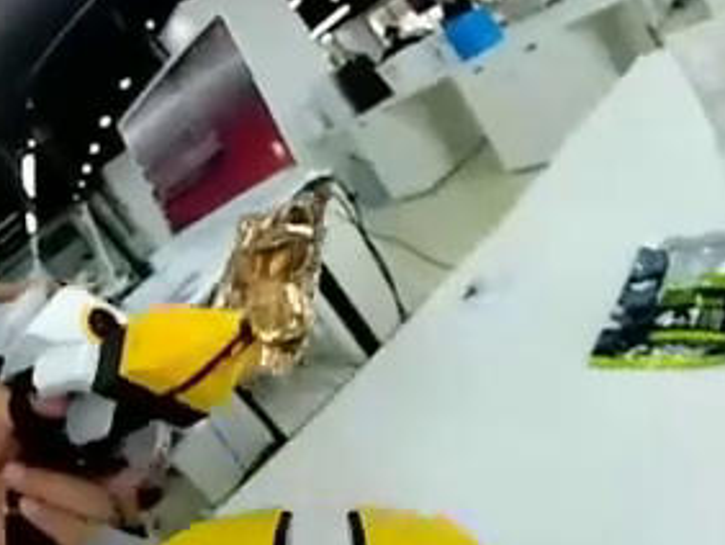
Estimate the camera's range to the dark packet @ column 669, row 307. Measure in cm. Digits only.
36.4

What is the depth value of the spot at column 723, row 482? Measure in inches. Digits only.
8.9

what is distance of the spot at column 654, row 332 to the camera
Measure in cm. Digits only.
35.4

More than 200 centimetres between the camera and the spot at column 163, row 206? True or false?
False.

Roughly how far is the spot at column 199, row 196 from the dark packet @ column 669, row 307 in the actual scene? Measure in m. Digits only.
0.639

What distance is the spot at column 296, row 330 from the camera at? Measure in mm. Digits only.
176

